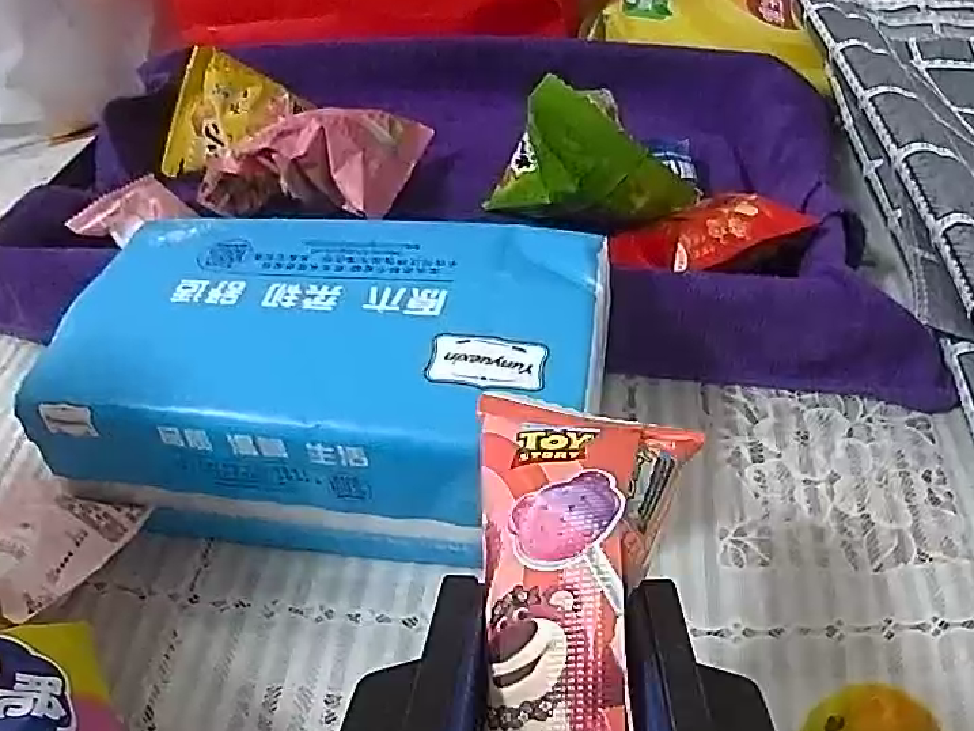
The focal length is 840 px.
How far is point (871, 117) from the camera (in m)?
0.314
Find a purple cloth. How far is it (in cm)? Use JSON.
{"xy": [815, 328], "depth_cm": 25.5}
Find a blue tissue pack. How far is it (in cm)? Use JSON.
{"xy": [280, 382], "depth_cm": 19.1}
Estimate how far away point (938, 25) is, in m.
0.396
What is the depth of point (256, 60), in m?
0.416
